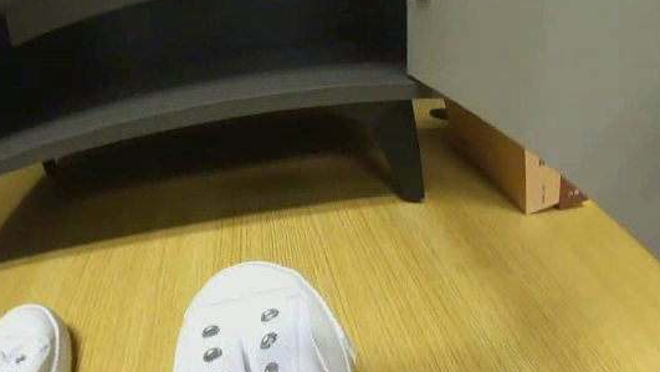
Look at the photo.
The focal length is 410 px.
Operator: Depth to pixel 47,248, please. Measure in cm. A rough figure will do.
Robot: Approximately 33 cm
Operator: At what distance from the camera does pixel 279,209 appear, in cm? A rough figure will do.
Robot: Approximately 37 cm
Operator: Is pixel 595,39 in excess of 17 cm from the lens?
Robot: No
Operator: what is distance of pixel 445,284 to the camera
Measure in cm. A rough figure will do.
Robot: Approximately 27 cm
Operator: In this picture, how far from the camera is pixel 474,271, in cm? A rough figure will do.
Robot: Approximately 28 cm
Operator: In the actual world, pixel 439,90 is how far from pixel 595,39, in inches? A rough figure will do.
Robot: Approximately 6 in
